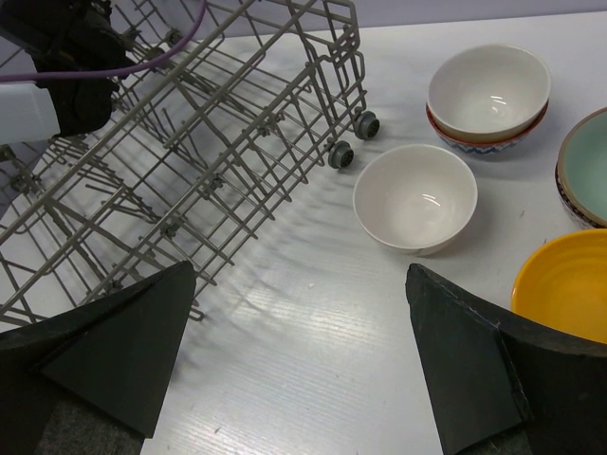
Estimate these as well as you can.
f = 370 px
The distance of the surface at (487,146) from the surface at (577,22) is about 10.0 inches.
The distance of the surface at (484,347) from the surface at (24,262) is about 27.8 inches.
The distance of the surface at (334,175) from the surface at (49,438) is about 16.5 inches.
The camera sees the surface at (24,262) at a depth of 23.0 inches.
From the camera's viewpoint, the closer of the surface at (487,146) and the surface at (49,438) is the surface at (49,438).
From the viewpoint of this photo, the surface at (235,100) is 22.1 inches away.
